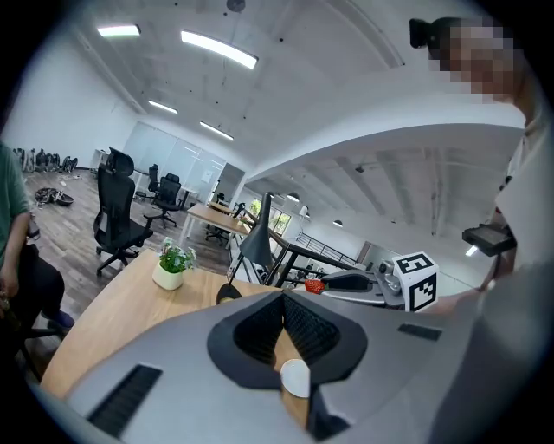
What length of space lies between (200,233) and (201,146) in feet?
11.346

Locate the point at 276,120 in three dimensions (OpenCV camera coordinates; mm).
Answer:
(-59, -2713, 2876)

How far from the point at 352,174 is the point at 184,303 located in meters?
4.198

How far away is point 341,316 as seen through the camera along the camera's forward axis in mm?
60

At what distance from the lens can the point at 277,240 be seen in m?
1.519

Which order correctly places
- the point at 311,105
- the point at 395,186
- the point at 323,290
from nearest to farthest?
the point at 323,290
the point at 311,105
the point at 395,186

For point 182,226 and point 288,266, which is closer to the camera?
point 288,266

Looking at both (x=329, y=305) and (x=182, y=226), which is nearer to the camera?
(x=329, y=305)

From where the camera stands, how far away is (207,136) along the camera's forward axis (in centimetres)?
407.7

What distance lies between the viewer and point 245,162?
4.969m

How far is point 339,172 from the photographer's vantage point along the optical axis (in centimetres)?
351.1

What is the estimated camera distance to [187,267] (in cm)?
44.9

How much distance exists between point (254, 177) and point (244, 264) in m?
3.203

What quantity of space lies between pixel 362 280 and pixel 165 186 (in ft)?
11.944

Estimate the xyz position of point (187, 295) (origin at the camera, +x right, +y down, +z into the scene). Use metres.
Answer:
(-0.377, 0.293, 0.436)

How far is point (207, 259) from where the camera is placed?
210.0 cm

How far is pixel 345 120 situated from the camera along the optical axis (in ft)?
4.078
